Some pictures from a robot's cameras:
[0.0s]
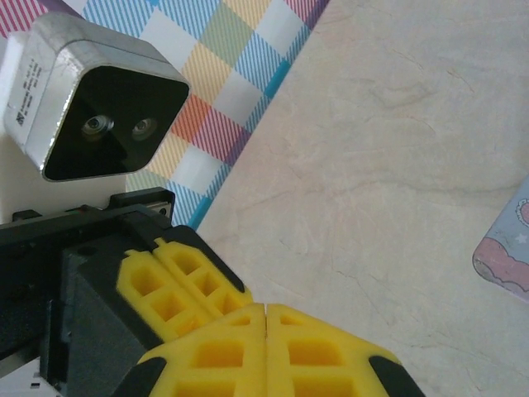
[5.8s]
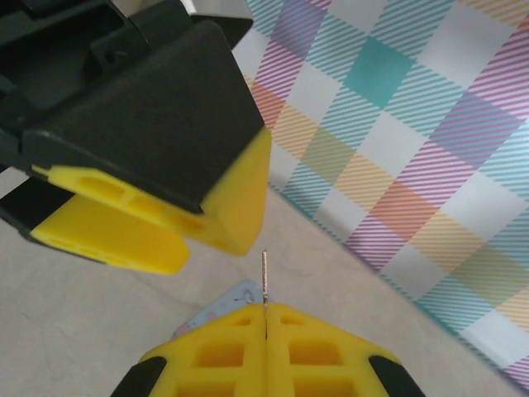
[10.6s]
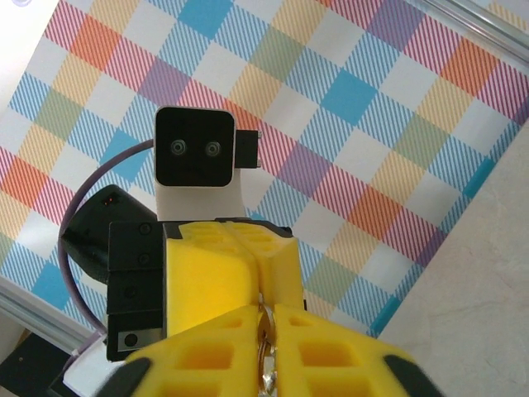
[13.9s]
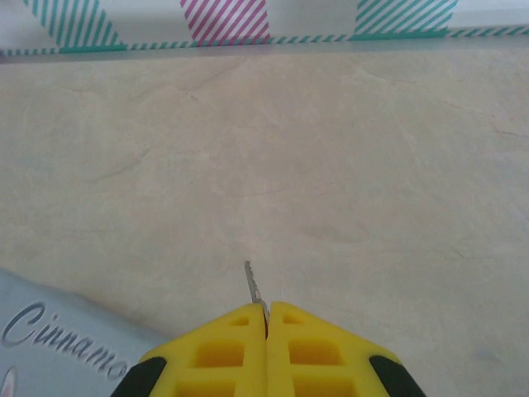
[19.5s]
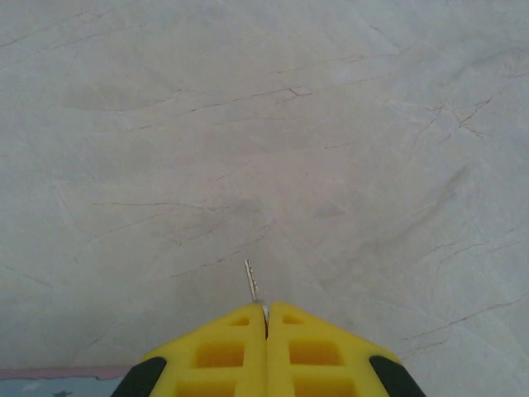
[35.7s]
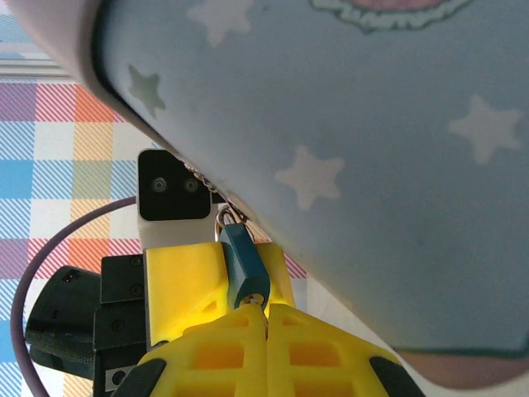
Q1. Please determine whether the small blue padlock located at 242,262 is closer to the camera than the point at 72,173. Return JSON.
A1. {"result": true}

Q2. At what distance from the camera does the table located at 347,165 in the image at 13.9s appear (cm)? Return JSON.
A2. {"result_cm": 25.6}

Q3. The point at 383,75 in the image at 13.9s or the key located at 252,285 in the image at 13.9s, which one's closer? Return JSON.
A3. {"result": "key located at 252,285 in the image at 13.9s"}

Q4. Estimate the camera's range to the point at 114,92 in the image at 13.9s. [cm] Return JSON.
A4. {"result_cm": 33.2}

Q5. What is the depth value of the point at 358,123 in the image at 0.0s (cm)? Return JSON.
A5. {"result_cm": 44.7}

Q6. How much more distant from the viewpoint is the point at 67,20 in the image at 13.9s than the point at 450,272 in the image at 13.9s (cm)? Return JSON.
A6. {"result_cm": 14.9}

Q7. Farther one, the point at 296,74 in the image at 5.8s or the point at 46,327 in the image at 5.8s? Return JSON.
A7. {"result": "point at 296,74 in the image at 5.8s"}

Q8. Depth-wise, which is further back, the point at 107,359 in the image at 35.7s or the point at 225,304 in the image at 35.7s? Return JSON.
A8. {"result": "point at 107,359 in the image at 35.7s"}

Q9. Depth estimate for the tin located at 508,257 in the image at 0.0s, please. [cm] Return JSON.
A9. {"result_cm": 20.2}

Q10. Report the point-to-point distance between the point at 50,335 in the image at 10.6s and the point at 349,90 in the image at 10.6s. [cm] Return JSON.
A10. {"result_cm": 86.1}

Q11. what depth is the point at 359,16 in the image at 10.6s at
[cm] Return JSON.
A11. {"result_cm": 65.7}

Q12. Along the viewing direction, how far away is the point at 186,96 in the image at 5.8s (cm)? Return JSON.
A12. {"result_cm": 8.0}

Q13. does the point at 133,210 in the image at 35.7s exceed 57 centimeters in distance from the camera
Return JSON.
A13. {"result": true}

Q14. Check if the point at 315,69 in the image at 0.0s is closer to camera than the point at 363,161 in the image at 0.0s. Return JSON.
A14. {"result": false}

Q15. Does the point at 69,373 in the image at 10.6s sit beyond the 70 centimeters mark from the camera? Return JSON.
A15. {"result": false}

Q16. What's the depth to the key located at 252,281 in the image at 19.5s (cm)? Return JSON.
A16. {"result_cm": 15.0}

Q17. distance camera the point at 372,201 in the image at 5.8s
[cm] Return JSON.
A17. {"result_cm": 62.0}

